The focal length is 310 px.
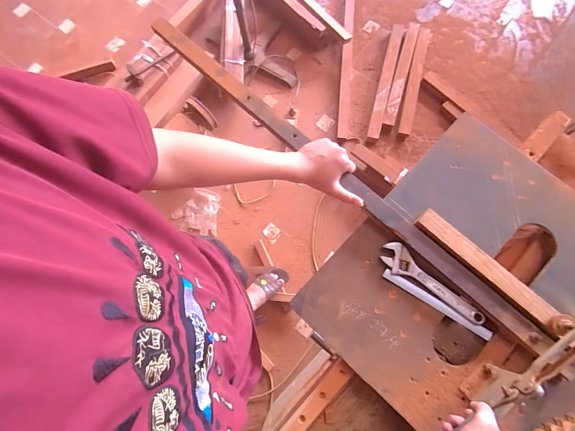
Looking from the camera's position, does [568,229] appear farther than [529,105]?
No

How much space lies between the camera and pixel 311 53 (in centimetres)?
166.5

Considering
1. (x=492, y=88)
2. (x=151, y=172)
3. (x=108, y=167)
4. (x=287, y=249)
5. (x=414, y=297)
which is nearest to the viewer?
(x=108, y=167)

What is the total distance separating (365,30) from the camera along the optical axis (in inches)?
67.64

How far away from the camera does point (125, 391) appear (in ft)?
0.61

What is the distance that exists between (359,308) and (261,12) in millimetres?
1723

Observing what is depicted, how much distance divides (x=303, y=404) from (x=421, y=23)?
1957 mm

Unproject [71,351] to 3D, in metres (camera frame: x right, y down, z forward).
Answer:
(-0.114, 0.072, 0.166)

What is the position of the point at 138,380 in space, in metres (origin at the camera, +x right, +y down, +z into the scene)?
(-0.093, 0.103, 0.195)

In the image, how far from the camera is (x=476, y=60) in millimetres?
1664

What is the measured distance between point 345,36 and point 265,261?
46.60 inches

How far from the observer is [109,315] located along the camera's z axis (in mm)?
197

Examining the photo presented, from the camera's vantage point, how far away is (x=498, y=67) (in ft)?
5.37

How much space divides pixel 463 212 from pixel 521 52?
5.599 ft

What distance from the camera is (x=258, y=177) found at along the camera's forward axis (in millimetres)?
490

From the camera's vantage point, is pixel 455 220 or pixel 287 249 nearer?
pixel 455 220

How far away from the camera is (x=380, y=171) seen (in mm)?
1360

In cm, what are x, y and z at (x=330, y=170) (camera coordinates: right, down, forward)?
(7.5, -7.8, 54.3)

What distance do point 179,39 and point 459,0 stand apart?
1858 millimetres

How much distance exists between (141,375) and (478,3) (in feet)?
7.76

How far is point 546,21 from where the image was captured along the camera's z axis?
175.1cm

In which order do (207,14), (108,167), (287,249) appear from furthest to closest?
(207,14)
(287,249)
(108,167)

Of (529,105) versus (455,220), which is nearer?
(455,220)
